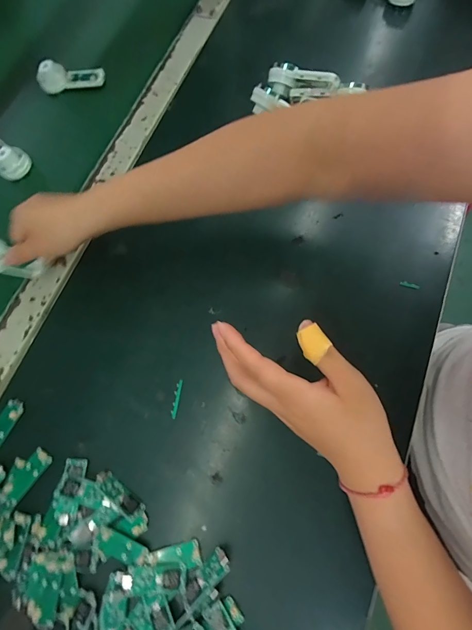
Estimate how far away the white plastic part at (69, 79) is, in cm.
45.8
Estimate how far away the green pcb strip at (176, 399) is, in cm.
32.0
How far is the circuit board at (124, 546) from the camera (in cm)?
27.9
